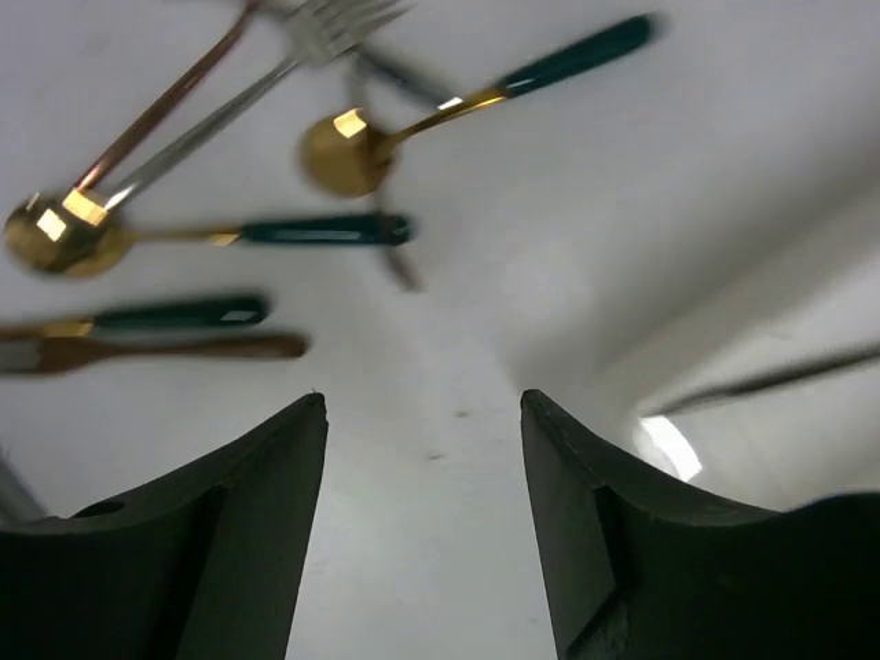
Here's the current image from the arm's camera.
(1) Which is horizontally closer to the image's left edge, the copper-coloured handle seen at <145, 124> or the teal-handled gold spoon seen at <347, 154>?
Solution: the copper-coloured handle
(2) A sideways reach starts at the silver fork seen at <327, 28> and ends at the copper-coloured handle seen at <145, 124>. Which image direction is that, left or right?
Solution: left
